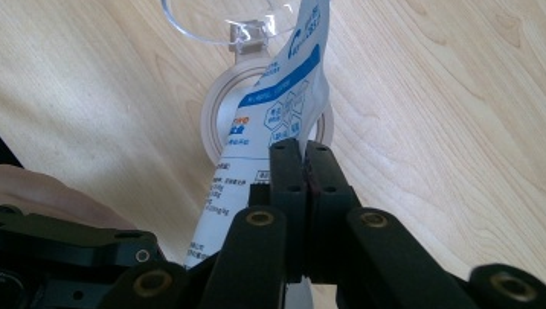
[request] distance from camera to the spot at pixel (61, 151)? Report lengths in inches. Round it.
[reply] Roughly 10 inches from the viewpoint.
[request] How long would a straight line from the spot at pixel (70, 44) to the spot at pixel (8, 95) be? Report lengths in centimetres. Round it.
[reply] Best guess: 6 centimetres.
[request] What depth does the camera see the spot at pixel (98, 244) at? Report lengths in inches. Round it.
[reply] Roughly 4 inches.
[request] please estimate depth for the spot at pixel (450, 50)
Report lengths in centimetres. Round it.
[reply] About 31 centimetres.
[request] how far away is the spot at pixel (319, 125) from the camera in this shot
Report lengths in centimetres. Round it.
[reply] Approximately 20 centimetres.
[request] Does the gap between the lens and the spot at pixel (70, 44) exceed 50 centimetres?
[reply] No.
